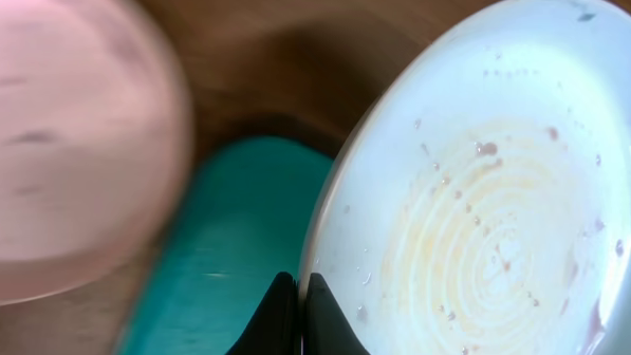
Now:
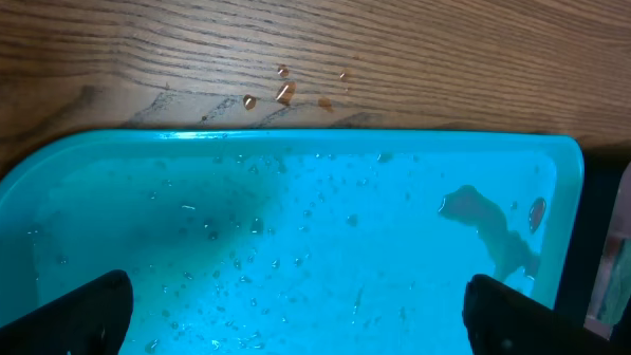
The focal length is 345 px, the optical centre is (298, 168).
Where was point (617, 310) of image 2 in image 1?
out of view
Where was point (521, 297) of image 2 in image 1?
on the gripper
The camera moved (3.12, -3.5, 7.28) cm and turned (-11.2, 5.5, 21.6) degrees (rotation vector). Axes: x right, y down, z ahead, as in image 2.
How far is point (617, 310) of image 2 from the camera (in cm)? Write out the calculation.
Same point in image 1: out of view, so can't triangulate
Depth: about 36.0 cm
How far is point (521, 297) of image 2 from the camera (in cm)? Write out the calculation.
Same point in image 1: it moves with the camera, so can't triangulate
Depth: about 7.8 cm
